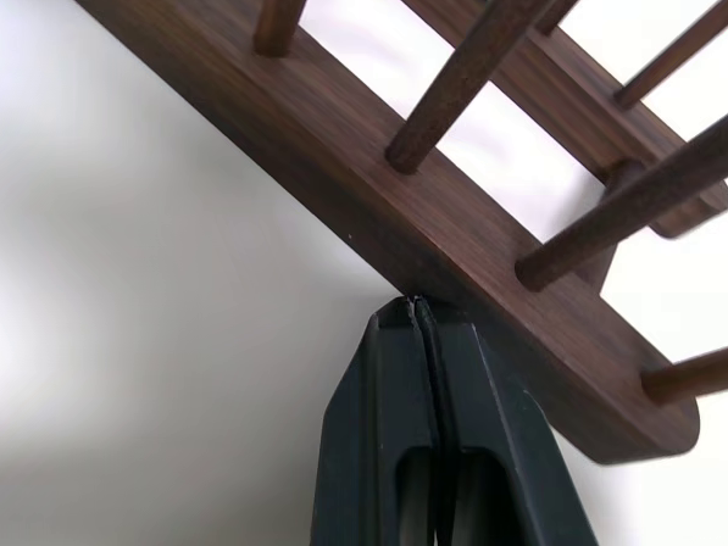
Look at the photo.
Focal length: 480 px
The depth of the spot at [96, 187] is 9.5 centimetres.
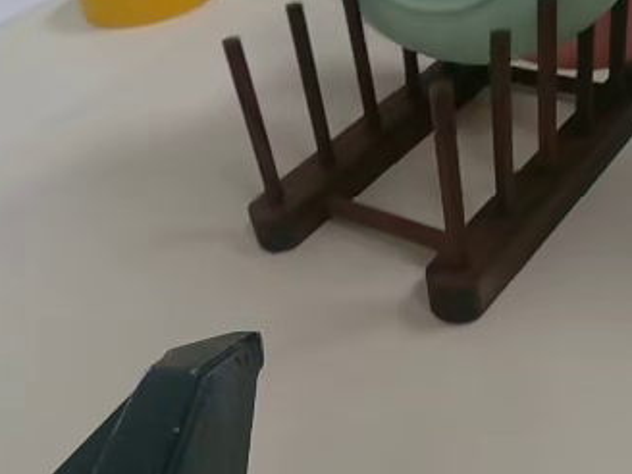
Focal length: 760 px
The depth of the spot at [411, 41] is 31.5 centimetres.
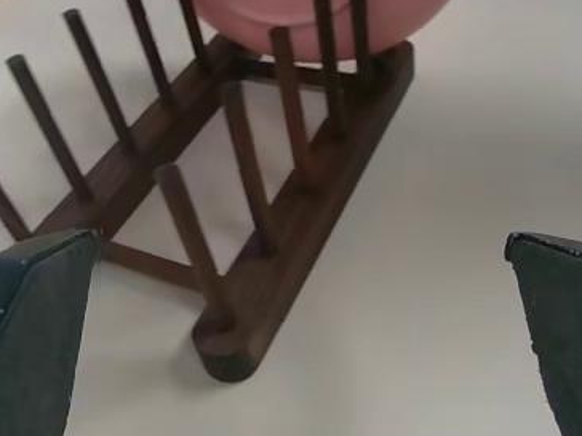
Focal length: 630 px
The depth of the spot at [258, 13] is 28.6 centimetres.
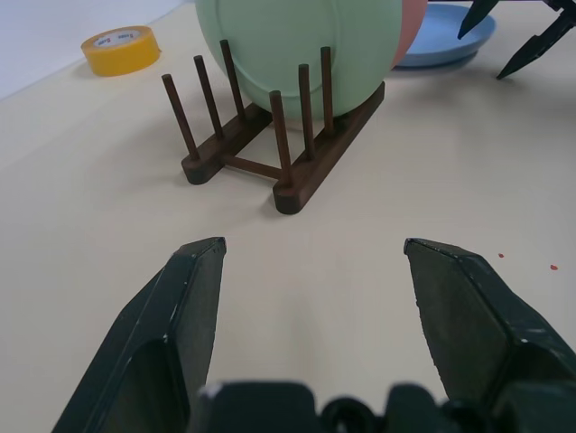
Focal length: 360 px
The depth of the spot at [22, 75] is 50.2 centimetres.
